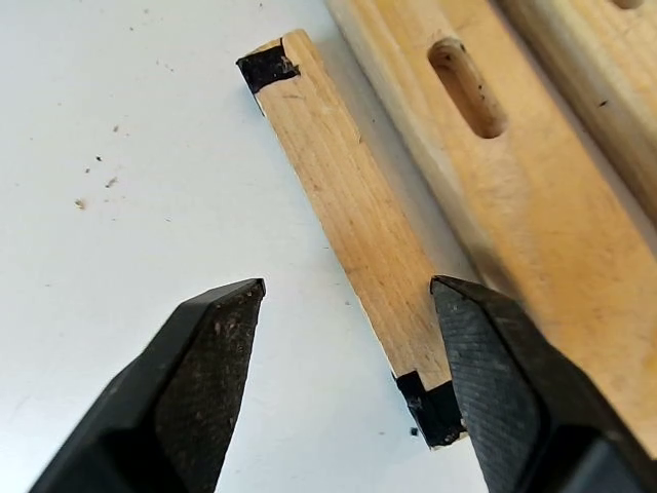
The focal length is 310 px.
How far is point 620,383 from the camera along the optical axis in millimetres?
87

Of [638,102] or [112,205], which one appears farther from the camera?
[112,205]

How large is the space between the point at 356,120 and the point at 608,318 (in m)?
0.110

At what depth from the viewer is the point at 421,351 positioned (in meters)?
0.100

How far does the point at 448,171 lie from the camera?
0.101 meters

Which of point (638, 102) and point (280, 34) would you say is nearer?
point (638, 102)

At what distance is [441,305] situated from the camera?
8.7 centimetres

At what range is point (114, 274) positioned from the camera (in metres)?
0.129

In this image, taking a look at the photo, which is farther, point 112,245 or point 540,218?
point 112,245

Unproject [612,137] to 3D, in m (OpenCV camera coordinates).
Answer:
(0.094, -0.044, 0.106)

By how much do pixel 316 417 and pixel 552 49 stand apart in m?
0.157

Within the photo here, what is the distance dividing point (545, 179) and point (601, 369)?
5.7 cm

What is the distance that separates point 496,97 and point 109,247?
0.158 metres

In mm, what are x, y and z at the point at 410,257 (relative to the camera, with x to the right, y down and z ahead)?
(24, -3, 103)

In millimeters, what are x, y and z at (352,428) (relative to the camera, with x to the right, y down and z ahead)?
(6, 59, 112)

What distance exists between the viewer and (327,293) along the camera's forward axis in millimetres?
119

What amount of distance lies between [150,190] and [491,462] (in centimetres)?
15.0

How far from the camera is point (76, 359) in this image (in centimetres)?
12.6

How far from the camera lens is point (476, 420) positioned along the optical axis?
0.072 m

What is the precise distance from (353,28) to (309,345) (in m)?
0.120

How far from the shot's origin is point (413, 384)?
0.325 ft
